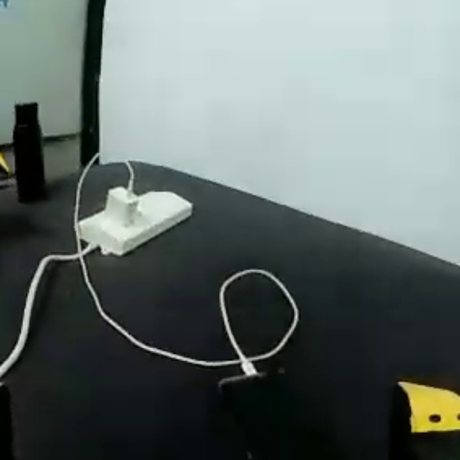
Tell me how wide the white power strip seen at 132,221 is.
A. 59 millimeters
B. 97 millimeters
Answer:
B
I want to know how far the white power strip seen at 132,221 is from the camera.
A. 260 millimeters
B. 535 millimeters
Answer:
B
